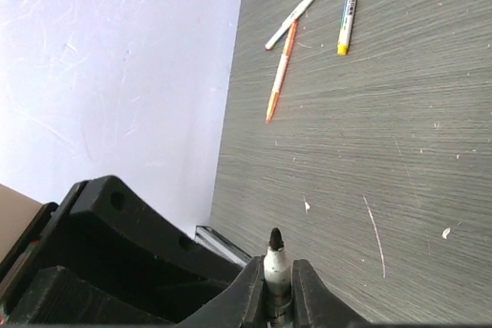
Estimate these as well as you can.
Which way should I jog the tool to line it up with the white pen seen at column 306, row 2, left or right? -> right
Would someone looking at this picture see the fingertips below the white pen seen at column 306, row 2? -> yes
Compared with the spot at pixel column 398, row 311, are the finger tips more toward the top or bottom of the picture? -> top
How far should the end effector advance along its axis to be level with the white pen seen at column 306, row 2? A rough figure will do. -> approximately 421mm
